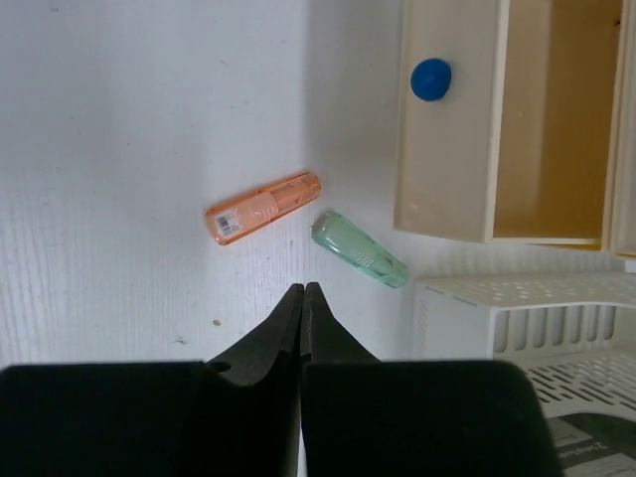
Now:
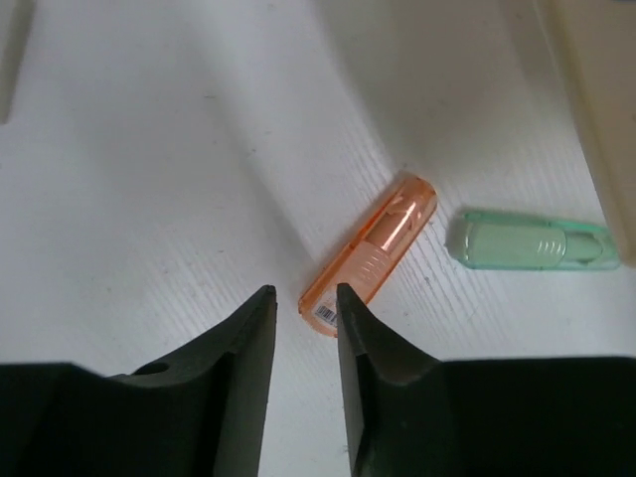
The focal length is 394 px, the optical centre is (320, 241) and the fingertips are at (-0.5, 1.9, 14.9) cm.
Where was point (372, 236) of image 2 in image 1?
[275, 192]
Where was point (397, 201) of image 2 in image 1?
[298, 181]
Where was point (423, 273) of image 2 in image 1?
[291, 237]
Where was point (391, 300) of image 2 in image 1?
[264, 243]
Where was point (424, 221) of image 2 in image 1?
[306, 201]
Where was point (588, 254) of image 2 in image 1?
[384, 271]
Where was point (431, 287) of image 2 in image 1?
[291, 249]
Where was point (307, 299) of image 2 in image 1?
[215, 209]
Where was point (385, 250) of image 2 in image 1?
[277, 205]
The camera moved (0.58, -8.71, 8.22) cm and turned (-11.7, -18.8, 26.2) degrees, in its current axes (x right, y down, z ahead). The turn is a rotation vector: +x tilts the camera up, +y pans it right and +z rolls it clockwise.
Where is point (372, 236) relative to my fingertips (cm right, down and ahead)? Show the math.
Match in image 1: (275, 192)
Lens distortion: small
With the camera's turn undone = (275, 192) rotated by (11.7, 18.8, -26.2) degrees = (365, 105)
Disparity in y = 105 − 236 = -131 px
Pixels from centre = 105 − 241 = -136 px
Depth = (focal length × move down − pixels from centre × move ahead) / disparity = (394 × (-8.71) − (-136) × 8.22) / (-131) = (-3431.74 − (-1117.92)) / (-131) = -2313.82 / (-131) = 17.7 cm
Right of the camera = (x − centre x) × depth / focal length = (372 − 320) × 17.7 / 394 = 2.3 cm
Down from the camera = (y − centre y) × depth / focal length = (236 − 241) × 17.7 / 394 = -0.2 cm
From the fingertips = (right, down, depth) − fingertips = (2.3, -0.2, 17.7) − (-0.5, 1.9, 14.9) = (2.8, -2.1, 2.8) cm
Between the fingers? no
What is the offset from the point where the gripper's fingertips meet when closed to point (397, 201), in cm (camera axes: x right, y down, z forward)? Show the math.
Match in image 1: (298, 181)
Lens distortion: small
With the camera's turn undone = (298, 181) rotated by (11.7, 18.8, -26.2) degrees = (382, 81)
Disparity in y = 81 − 201 = -120 px
Pixels from centre = 81 − 241 = -160 px
Depth = (focal length × move down − pixels from centre × move ahead) / disparity = (394 × (-8.71) − (-160) × 8.22) / (-120) = (-3431.74 − (-1315.2)) / (-120) = -2116.54 / (-120) = 17.6 cm
Right of the camera = (x − centre x) × depth / focal length = (397 − 320) × 17.6 / 394 = 3.4 cm
Down from the camera = (y − centre y) × depth / focal length = (201 − 241) × 17.6 / 394 = -1.8 cm
From the fingertips = (right, down, depth) − fingertips = (3.4, -1.8, 17.6) − (-0.5, 1.9, 14.9) = (3.9, -3.7, 2.7) cm
Between the fingers? no
